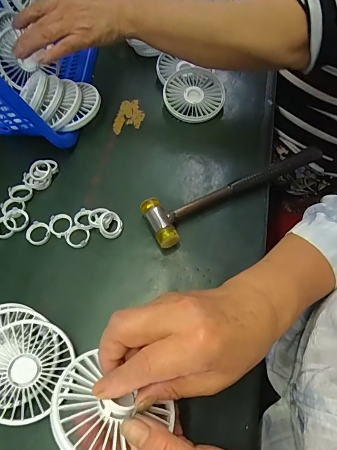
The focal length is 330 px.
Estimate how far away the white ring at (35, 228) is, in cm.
39.3
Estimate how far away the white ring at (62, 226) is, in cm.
40.0
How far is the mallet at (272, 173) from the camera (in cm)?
41.4
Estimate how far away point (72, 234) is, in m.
0.39
